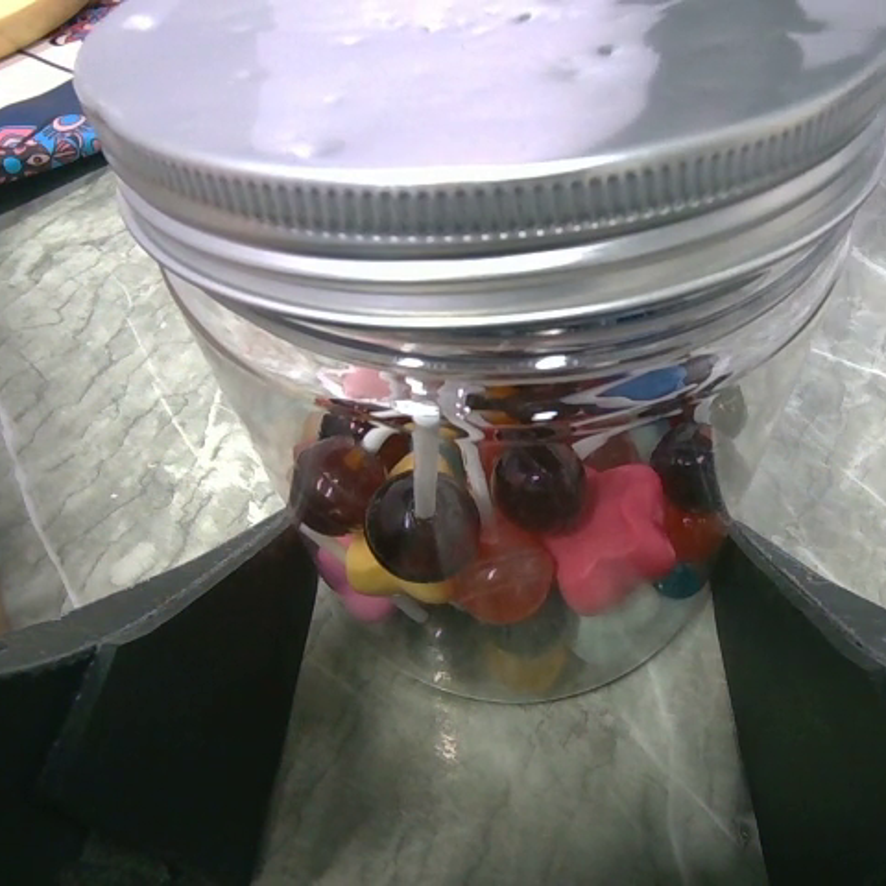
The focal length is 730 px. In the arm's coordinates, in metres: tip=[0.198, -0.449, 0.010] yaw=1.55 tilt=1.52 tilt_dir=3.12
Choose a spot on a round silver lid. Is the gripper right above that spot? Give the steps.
Round silver lid: at (320, 128)
Spot straight below the gripper: (520, 533)
Error right in the picture ≈ -0.013 m
Error up in the picture ≈ -0.024 m (as if seen from straight overhead; perspective puts the point's pixel above the landing spot)
Picture right, in the arm's axes = (cos(yaw), sin(yaw)) = (cos(1.55), sin(1.55)) = (0.021, 1.000)
Picture up, in the arm's axes = (-sin(yaw), cos(yaw)) = (-1.000, 0.021)
Move = error right × picture right + error up × picture up = -0.013 × (0.021, 1.000) + (-0.024) × (-1.000, 0.021) = (0.024, -0.014) m
Goal = tip + move = (0.198, -0.449) + (0.024, -0.014) = (0.222, -0.463) m
Distance to move = √(0.024² + (-0.014)²) = 0.028 m
Lined up (within 0.02 m)? 0.028 ≥ 0.02, so no
